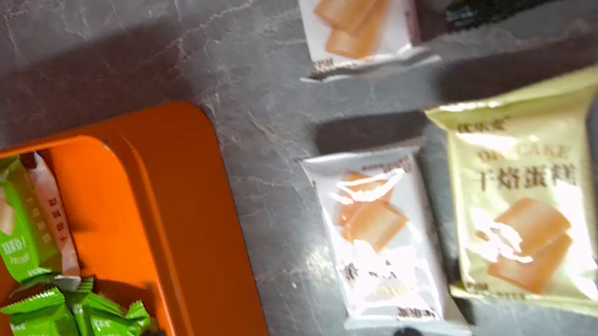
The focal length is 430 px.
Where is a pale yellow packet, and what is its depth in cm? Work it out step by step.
Position in the image: (518, 134)
Edge pixels: (514, 90), (531, 302)
Span in the image = √((531 - 514)² + (302 - 90)²) = 213 px
True span ≈ 7.3 cm
Distance = focal length × true span / span in the image = 430 × 7.3 / 213 = 14.7 cm
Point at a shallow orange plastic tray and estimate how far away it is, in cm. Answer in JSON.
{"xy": [138, 168], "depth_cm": 18.1}
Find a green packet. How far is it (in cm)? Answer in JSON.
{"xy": [4, 190], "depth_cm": 26.2}
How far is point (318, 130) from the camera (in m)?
0.20
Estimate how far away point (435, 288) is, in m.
0.17
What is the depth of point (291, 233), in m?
0.21
